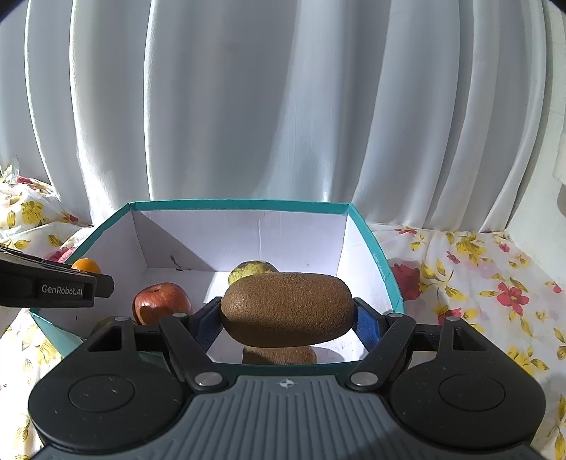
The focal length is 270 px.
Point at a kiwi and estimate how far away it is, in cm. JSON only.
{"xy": [268, 310], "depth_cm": 11.3}
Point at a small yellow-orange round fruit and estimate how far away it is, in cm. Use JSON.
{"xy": [85, 264], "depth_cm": 16.2}
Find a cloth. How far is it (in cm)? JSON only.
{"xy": [403, 109], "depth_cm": 33.0}
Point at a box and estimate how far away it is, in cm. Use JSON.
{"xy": [189, 243], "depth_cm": 32.6}
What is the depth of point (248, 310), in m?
0.113
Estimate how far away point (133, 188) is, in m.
0.399
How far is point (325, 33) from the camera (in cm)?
27.3
